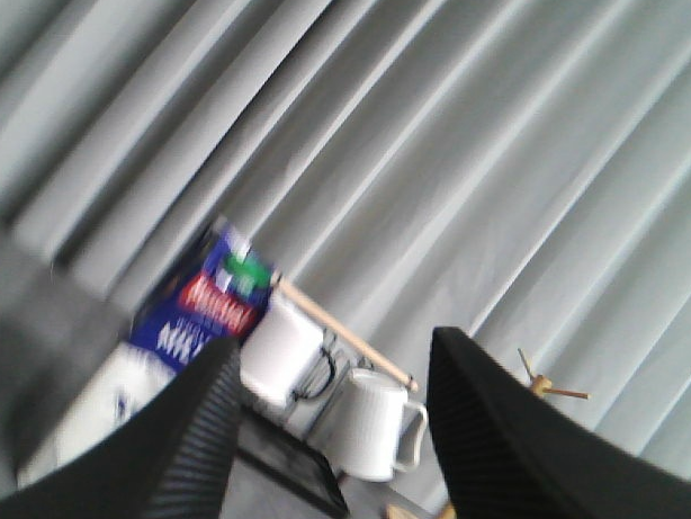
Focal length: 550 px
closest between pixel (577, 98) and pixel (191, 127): Pixel (191, 127).
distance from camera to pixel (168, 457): 7.5cm.
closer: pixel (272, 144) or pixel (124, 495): Pixel (124, 495).
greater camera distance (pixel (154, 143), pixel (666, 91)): Pixel (666, 91).
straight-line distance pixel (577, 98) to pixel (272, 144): 49.4cm.
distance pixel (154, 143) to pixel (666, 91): 83.0cm.
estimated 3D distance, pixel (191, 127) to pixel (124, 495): 72.3cm.
